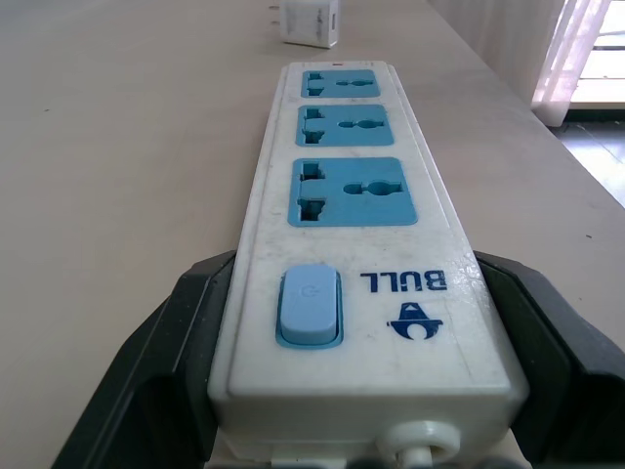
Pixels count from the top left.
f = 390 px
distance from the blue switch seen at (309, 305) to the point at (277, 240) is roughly 0.024 meters
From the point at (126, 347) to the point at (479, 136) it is 0.192 meters.
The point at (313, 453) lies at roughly 0.076 meters from the camera.
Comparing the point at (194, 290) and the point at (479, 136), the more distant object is the point at (479, 136).
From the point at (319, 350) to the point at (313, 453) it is 0.024 meters.
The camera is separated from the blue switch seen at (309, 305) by 0.073 meters.
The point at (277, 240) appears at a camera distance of 0.092 meters.
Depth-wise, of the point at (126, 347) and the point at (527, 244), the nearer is the point at (126, 347).
